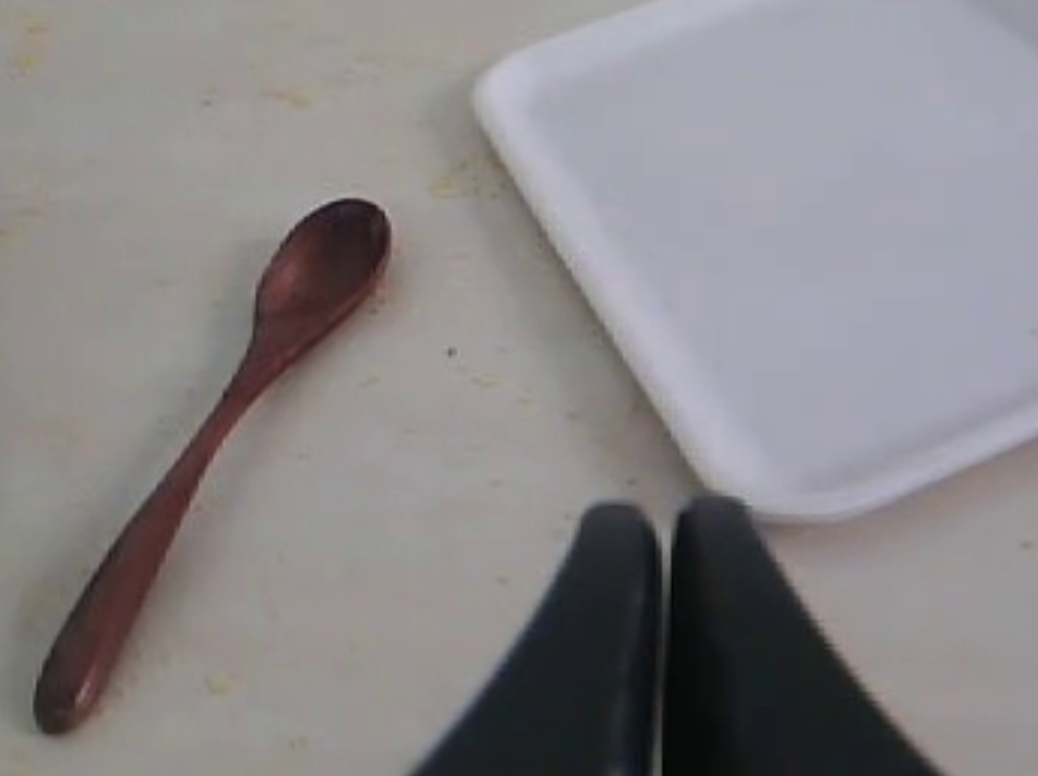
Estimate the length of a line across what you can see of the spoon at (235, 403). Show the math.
Physical span ≈ 17.6 cm
Edges: (33, 706), (369, 203)
Apparent span = √((369 - 33)² + (706 - 203)²) = 605 px
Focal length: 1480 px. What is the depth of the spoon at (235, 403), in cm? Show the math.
Depth = focal length × physical span / apparent span = 1480 × 17.6 / 605 = 43.1 cm
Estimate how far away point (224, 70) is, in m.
0.60
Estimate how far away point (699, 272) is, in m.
0.43
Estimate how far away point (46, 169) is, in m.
0.56
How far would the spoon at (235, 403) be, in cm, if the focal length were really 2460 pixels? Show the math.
Depth = focal length × physical span / apparent span = 2460 × 17.6 / 605 = 71.6 cm
